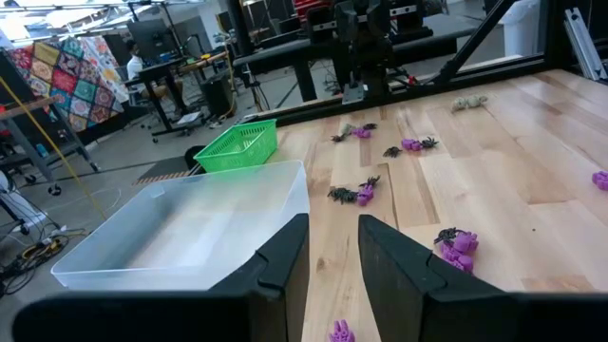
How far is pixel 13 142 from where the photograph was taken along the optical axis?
3680 mm

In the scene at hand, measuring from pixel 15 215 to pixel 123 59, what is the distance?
353.6cm

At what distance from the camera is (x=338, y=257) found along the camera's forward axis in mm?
321

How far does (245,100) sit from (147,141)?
5.094ft

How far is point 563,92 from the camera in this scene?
1.688 ft

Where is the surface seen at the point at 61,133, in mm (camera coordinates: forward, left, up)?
(3956, 3189, 523)

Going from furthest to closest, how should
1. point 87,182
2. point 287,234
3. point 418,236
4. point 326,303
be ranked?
1. point 87,182
2. point 418,236
3. point 326,303
4. point 287,234

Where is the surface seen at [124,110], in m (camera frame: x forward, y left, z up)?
(5.620, 3.344, 1.160)

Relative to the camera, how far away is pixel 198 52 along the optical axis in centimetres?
486.4

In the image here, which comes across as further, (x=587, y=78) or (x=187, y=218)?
(x=587, y=78)

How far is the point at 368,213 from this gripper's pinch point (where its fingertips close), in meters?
0.274

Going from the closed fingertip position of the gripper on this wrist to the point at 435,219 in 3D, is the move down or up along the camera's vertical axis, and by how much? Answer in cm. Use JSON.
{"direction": "down", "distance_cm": 3.1}

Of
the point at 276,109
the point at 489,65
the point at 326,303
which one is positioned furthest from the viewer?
the point at 276,109

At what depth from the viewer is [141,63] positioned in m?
3.887

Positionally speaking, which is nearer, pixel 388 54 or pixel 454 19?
pixel 388 54

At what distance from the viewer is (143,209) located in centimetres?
44.7

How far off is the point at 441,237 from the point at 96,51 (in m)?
6.571

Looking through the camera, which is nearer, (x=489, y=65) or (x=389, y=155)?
(x=389, y=155)

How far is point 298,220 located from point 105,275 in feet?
0.952

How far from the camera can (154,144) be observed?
424.9 cm

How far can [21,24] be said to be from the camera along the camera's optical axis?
174.55 inches

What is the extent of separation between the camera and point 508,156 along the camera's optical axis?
0.397 meters

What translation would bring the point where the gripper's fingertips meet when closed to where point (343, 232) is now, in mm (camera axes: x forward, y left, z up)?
(246, -32, -49)

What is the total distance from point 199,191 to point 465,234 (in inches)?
13.86

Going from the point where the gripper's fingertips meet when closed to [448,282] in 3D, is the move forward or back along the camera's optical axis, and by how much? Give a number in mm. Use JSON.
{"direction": "back", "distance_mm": 49}

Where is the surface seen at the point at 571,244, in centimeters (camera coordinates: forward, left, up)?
(26.1, -22.7, -6.1)
